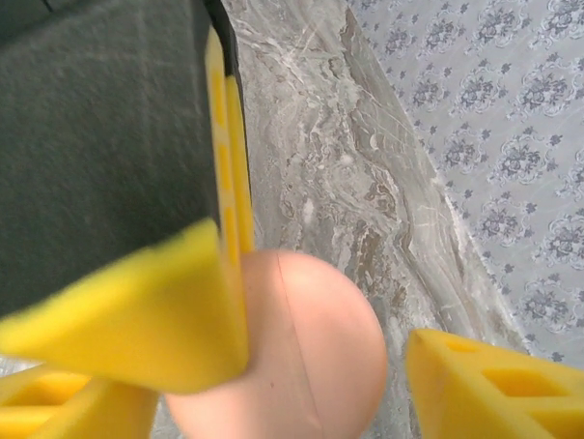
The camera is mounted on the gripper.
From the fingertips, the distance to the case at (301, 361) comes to 18 mm.
